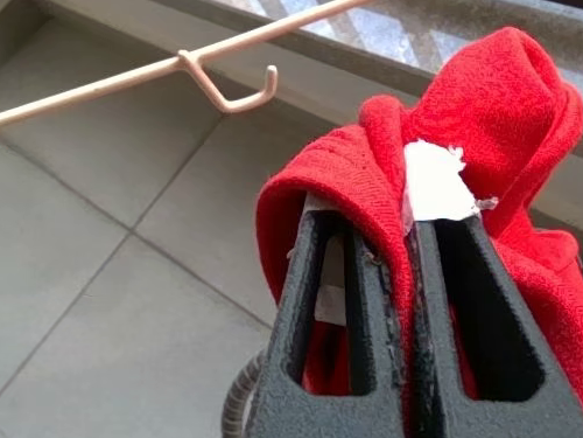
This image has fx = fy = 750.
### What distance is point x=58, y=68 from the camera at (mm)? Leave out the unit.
1435

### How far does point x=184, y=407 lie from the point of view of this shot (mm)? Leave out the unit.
953

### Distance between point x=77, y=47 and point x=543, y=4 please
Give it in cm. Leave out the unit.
101.5

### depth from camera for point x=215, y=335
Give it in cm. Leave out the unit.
98.6

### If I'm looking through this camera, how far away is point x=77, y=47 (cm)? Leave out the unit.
144.0

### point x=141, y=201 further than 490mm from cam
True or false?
true

